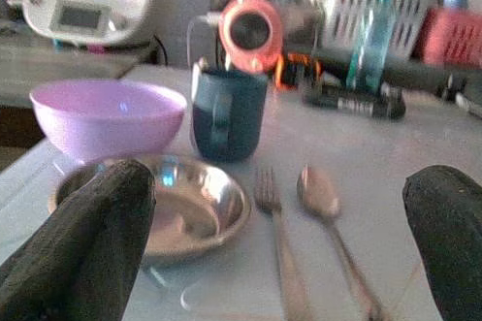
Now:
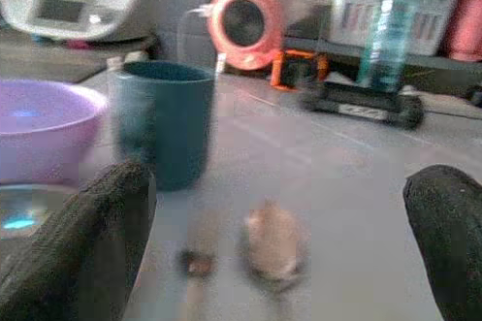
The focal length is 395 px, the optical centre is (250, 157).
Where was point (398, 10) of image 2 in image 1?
[381, 21]
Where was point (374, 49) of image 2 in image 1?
[362, 54]
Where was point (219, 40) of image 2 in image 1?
[228, 45]
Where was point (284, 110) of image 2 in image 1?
[290, 104]
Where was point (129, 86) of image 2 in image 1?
[212, 83]
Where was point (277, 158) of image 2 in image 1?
[298, 141]
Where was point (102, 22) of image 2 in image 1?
[118, 29]
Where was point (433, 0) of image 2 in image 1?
[409, 12]
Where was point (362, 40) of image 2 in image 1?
[350, 45]
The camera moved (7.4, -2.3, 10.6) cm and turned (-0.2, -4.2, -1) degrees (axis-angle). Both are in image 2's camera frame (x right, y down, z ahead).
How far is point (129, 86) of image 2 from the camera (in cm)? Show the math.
Same point in image 1: (212, 83)
Lens distortion: small
Corrected for the turn = (212, 83) rotated by (0.2, 4.2, 1) degrees = (242, 81)
Disparity in x = 242 - 129 = 113 px
Pixels from centre = 242 - 250 = -8 px
Depth = (focal length · move right - pixels from centre · move ahead) / disparity = (395 · 7.4 - (-8) · 10.6) / 113 = (2923 - (-84.8)) / 113 = 3007.8 / 113 = 26.6 cm
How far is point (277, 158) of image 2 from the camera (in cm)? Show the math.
Same point in image 1: (298, 141)
Lens distortion: small
Corrected for the turn = (298, 141) rotated by (0.2, 4.2, 1) degrees = (328, 141)
Disparity in x = 328 - 277 = 51 px
Pixels from centre = 328 - 250 = 78 px
Depth = (focal length · move right - pixels from centre · move ahead) / disparity = (395 · 7.4 - 78 · 10.6) / 51 = (2923 - 826.8) / 51 = 2096.2 / 51 = 41.1 cm
